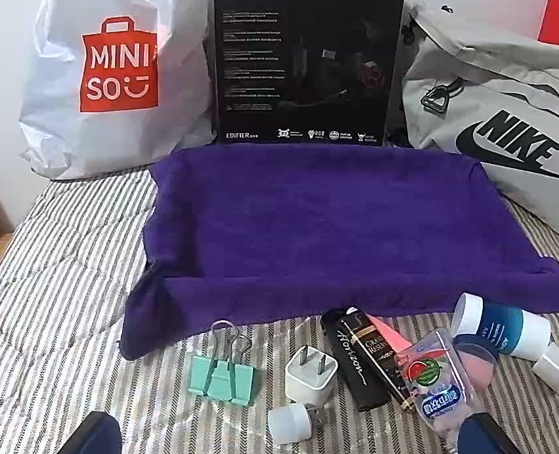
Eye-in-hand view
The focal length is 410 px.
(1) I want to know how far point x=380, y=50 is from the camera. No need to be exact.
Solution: Estimated at 43 centimetres.
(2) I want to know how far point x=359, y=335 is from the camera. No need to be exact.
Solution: Estimated at 26 centimetres.
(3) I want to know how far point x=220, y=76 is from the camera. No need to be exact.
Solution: Estimated at 45 centimetres.
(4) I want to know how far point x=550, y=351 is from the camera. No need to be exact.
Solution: Estimated at 24 centimetres.
